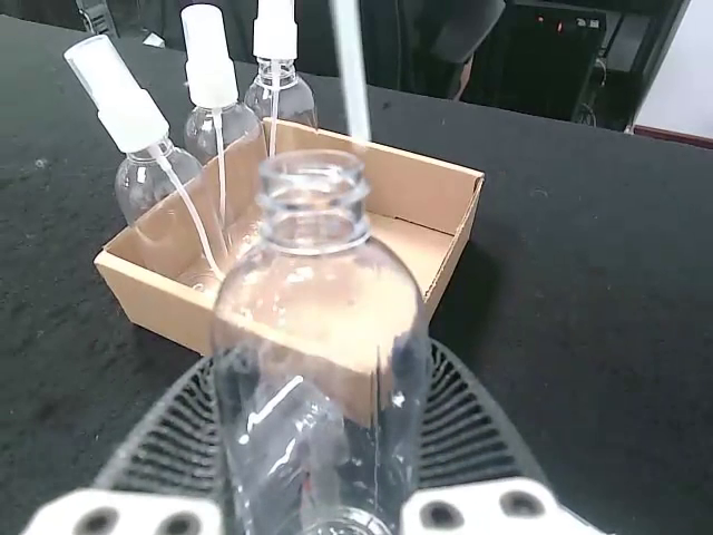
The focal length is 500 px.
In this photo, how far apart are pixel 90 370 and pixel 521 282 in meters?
0.28

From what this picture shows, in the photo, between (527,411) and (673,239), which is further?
(673,239)

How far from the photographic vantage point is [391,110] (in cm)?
48.3

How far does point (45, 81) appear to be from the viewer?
1.697 feet

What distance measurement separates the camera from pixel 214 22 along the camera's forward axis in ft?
0.74

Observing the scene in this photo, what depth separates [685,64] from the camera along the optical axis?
5.385 ft

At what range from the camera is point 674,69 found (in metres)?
1.67

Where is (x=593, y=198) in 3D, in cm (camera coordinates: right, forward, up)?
(18.7, 39.0, 4.9)

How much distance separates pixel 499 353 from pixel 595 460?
73 mm

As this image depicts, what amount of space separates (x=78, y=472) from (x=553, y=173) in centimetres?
38.4

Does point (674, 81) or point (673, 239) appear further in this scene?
point (674, 81)

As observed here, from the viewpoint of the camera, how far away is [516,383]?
11.41 inches

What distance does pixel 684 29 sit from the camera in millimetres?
1596

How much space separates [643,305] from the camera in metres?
0.33

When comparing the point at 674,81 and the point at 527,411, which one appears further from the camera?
the point at 674,81

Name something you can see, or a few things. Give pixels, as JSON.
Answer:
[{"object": "upright clear bottle", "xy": [318, 336]}, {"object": "cardboard box", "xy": [451, 205]}]

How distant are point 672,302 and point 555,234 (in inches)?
3.35

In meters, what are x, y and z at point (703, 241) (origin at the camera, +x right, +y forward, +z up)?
(0.251, 0.359, 0.015)
